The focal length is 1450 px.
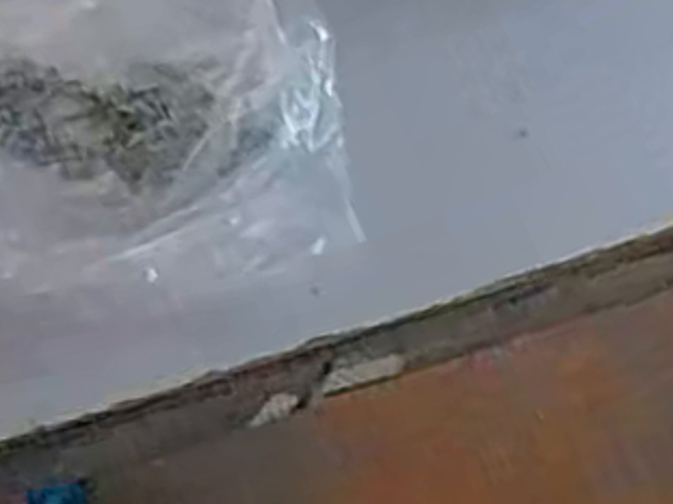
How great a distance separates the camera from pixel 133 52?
2.614 ft

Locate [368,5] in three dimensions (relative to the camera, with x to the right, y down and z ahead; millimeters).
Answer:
(22, -167, 983)

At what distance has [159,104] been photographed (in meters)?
0.78

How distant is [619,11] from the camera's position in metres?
1.01

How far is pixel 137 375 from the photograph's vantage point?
25.83 inches

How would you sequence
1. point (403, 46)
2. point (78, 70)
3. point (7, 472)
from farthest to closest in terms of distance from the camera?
point (403, 46) > point (78, 70) > point (7, 472)

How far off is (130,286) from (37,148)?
14.7cm

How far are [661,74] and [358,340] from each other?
0.47 m

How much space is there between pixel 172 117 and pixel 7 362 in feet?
0.56

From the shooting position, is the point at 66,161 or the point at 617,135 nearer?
the point at 66,161

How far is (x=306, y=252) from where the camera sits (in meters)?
0.67

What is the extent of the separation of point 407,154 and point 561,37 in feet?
0.45

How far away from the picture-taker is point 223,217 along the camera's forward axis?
67.3 centimetres

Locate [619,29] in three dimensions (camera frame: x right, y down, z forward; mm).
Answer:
(199, -156, 1026)

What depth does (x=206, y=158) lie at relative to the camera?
73.3 centimetres

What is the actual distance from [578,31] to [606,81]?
46mm

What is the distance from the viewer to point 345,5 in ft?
3.22

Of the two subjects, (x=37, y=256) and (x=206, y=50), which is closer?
(x=37, y=256)

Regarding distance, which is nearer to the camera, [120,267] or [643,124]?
[120,267]

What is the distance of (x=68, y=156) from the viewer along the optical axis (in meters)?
0.77

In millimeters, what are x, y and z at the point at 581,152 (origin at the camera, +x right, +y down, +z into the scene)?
(182, -74, 1088)

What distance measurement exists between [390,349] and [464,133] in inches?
15.89

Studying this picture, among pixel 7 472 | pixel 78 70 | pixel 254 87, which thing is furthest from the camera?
pixel 78 70
